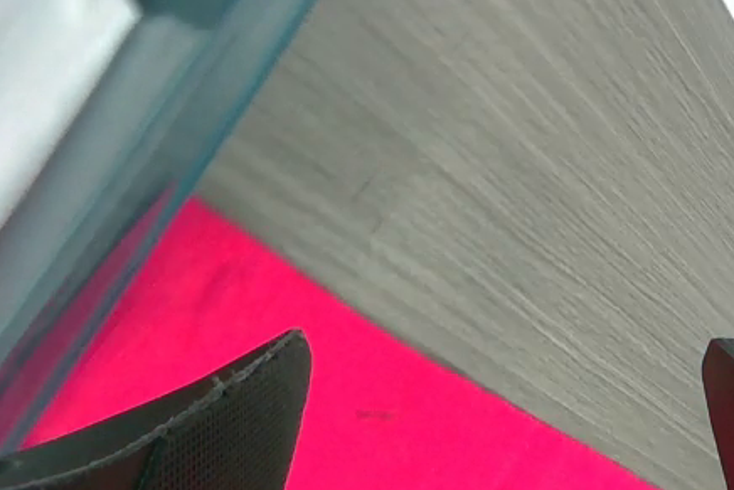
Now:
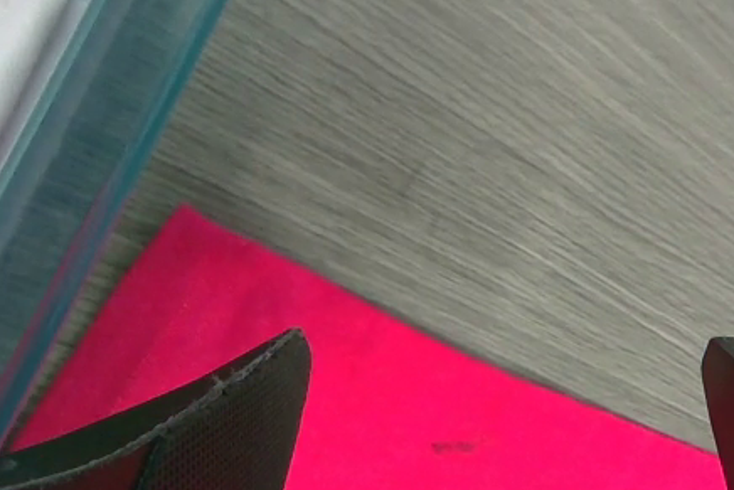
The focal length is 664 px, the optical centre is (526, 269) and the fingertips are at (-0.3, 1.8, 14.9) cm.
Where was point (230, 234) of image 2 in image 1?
[209, 211]
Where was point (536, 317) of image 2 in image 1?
[452, 313]
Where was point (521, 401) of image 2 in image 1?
[433, 382]
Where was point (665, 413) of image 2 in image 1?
[549, 406]
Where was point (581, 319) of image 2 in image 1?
[488, 319]
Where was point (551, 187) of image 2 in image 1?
[474, 208]
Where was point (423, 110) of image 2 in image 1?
[379, 133]
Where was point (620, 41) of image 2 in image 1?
[541, 96]
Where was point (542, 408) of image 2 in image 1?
[450, 390]
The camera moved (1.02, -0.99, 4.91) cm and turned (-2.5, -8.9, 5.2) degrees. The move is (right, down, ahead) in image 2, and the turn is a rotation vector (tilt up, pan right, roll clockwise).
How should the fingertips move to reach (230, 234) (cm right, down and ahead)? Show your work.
Same point in image 1: (209, 211)
Lens distortion: small
With the camera's turn undone = (209, 211) rotated by (2.5, 8.9, -5.2) degrees = (322, 209)
Shift in x = 322 − 230 = 92 px
Pixels from centre = 322 − 526 = -204 px
Depth = (focal length × move right − pixels from centre × move ahead) / shift = (664 × 1.02 − (-204) × 4.91) / 92 = (677.28 − (-1001.64)) / 92 = 1678.92 / 92 = 18.2 cm
Right of the camera = (x − centre x) × depth / focal length = (230 − 526) × 18.2 / 664 = -8.1 cm
Down from the camera = (y − centre y) × depth / focal length = (234 − 269) × 18.2 / 664 = -1.0 cm
From the fingertips = (right, down, depth) − fingertips = (-8.1, -1.0, 18.2) − (-0.3, 1.8, 14.9) = (-7.8, -2.8, 3.3) cm
If I closed now, would that point be between the fingertips? no
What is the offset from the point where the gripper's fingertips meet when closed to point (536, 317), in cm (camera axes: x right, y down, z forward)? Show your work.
Same point in image 1: (452, 313)
Lens distortion: small
With the camera's turn undone = (452, 313) rotated by (2.5, 8.9, -5.2) degrees = (558, 286)
Shift in y = 286 − 317 = -31 px
Pixels from centre = 286 − 269 = 17 px
Depth = (focal length × move down − pixels from centre × move ahead) / shift = (664 × (-0.99) − 17 × 4.91) / (-31) = (-657.36 − 83.47) / (-31) = -740.83 / (-31) = 23.9 cm
Right of the camera = (x − centre x) × depth / focal length = (536 − 526) × 23.9 / 664 = 0.4 cm
Down from the camera = (y − centre y) × depth / focal length = (317 − 269) × 23.9 / 664 = 1.7 cm
From the fingertips = (right, down, depth) − fingertips = (0.4, 1.7, 23.9) − (-0.3, 1.8, 14.9) = (0.7, -0.1, 9.0) cm
If I closed now, would that point be between the fingertips? no
